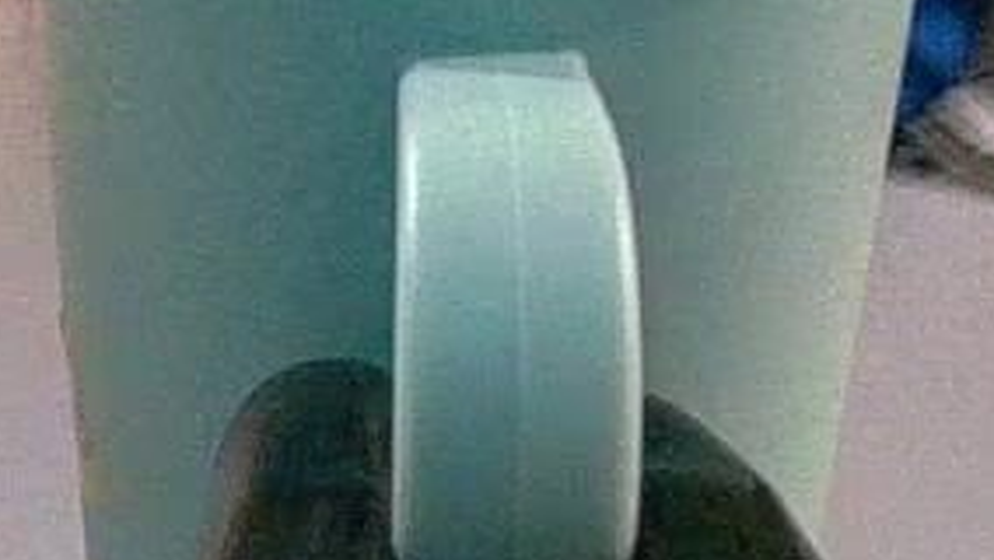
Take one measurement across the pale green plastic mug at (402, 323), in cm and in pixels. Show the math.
Actual size: about 6.9 cm
Endpoints: (64, 323), (852, 323)
Size in the image = 852 - 64 = 788 px
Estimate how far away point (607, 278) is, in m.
0.073
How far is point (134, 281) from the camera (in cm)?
11.7
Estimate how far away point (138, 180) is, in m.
0.111
